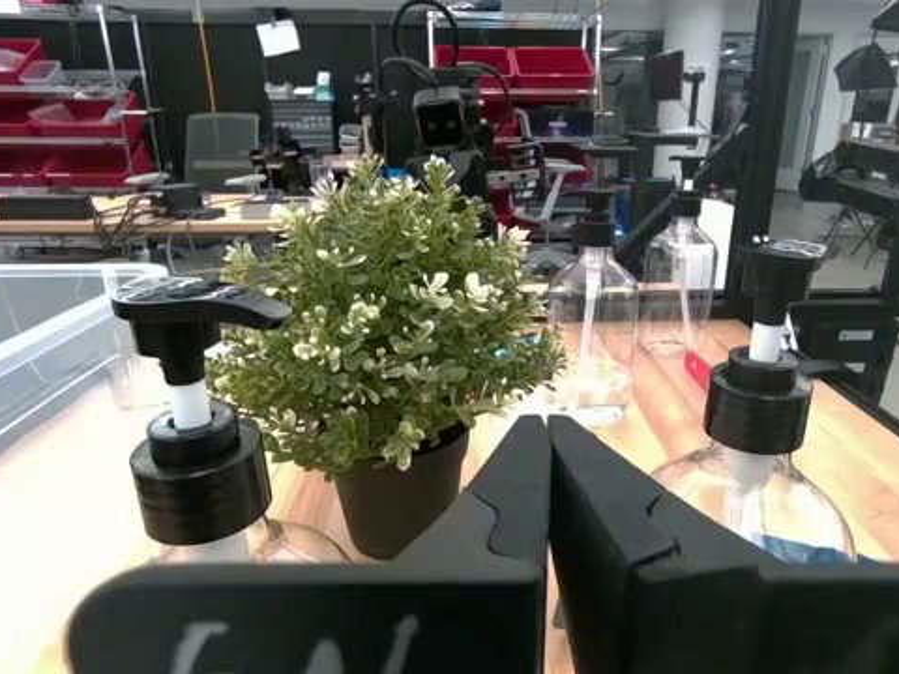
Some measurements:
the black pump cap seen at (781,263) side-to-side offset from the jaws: 0.072 m right.
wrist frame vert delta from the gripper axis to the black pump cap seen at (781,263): 0.018 m up.
